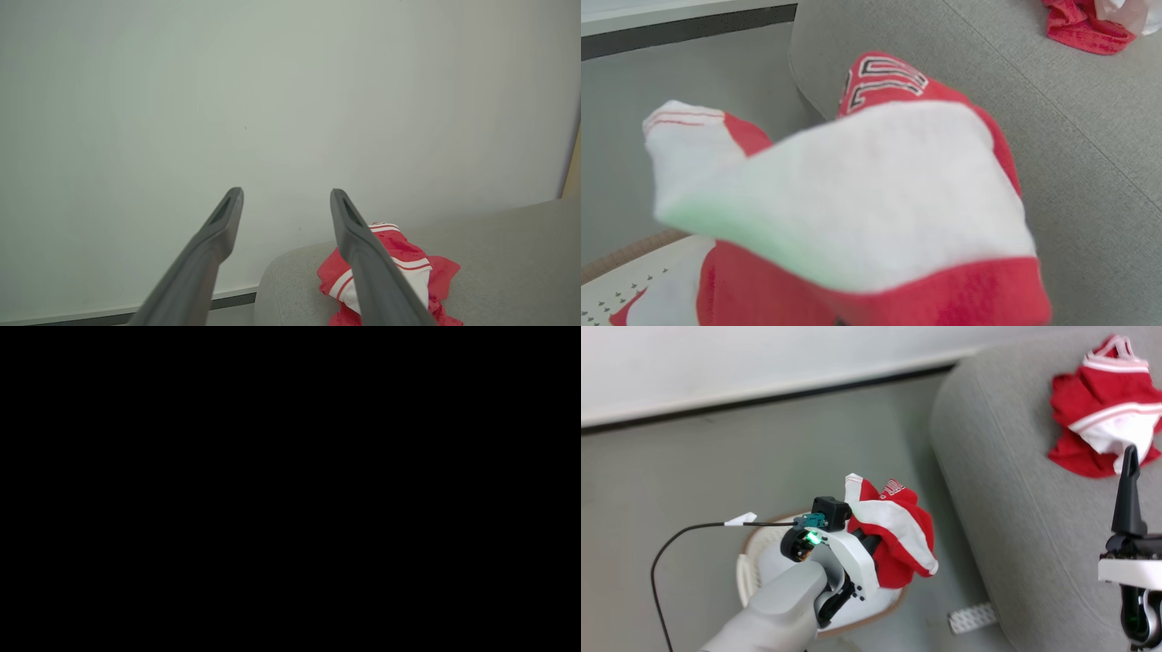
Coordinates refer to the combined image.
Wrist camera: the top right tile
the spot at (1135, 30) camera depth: 31.1 centimeters
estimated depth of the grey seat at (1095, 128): 28.6 centimeters
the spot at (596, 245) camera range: 40.3 centimeters
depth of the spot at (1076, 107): 29.1 centimeters
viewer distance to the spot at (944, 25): 32.6 centimeters
